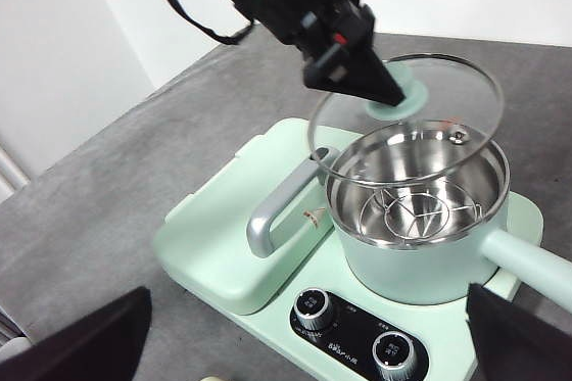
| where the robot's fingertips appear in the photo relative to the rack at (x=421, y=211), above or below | below |
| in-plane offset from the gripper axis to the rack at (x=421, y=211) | right: 9.6 cm; down: 8.8 cm |
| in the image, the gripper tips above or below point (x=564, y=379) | above |
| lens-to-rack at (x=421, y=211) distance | 39.3 cm |
